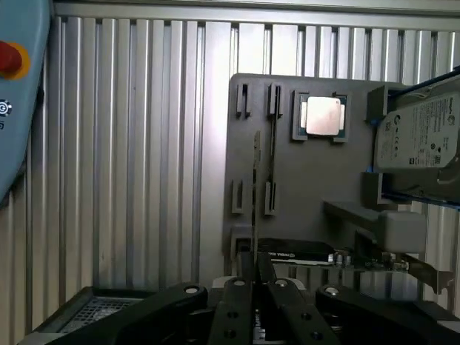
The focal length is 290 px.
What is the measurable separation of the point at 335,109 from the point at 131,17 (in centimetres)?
26.1

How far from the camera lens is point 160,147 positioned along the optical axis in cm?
34.5

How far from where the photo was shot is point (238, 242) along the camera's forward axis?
305 millimetres

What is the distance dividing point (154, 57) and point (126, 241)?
221 millimetres

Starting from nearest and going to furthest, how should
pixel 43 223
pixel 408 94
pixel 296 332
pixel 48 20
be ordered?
pixel 296 332, pixel 408 94, pixel 48 20, pixel 43 223

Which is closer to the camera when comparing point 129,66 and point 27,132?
point 27,132

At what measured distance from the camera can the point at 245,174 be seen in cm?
34.0

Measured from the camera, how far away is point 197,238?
0.347 metres

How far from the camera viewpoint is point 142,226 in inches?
13.56

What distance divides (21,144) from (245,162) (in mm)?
243

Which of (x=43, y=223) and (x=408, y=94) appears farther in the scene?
(x=43, y=223)

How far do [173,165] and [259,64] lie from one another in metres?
0.158

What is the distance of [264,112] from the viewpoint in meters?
0.339

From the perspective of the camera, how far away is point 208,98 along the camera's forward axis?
345 millimetres

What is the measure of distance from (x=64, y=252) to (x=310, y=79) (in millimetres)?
356

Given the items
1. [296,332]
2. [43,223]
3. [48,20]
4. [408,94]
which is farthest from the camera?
[43,223]

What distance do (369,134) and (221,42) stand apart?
0.675 feet

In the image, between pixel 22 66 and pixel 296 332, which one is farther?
pixel 22 66

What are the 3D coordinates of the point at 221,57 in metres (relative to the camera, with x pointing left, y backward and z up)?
(0.010, -0.345, 0.136)

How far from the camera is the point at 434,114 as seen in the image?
0.808ft

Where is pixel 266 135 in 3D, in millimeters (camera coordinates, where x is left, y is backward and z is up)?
(-42, -340, 42)

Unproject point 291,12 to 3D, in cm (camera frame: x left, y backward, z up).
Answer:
(-7.2, -34.7, 19.0)

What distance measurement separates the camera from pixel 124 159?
34.4 centimetres
